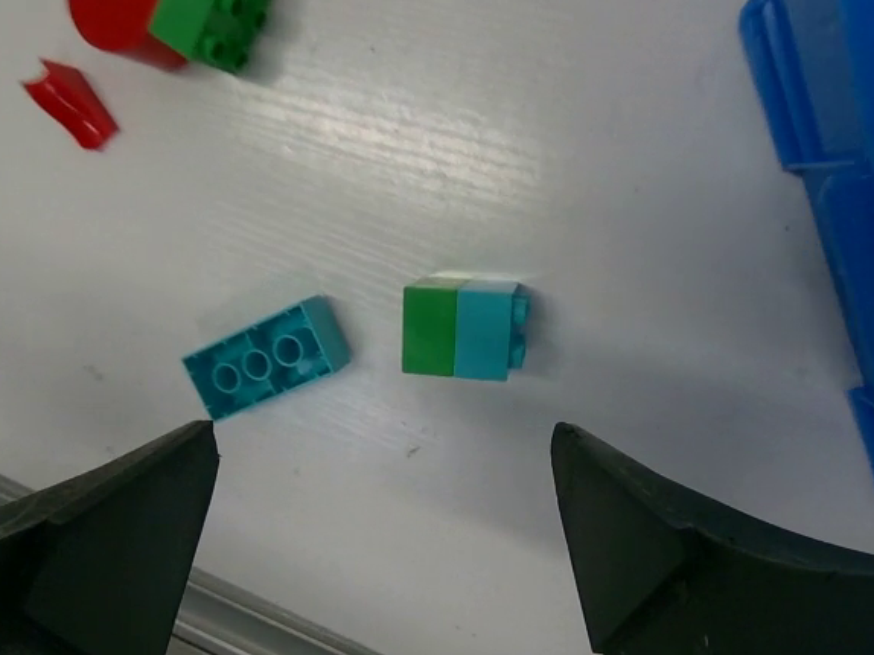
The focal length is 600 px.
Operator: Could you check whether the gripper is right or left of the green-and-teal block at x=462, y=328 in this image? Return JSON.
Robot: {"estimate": "left"}
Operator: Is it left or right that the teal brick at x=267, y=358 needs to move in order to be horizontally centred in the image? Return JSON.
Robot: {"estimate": "right"}
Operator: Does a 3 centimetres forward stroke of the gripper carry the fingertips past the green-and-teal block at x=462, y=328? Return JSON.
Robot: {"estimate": false}
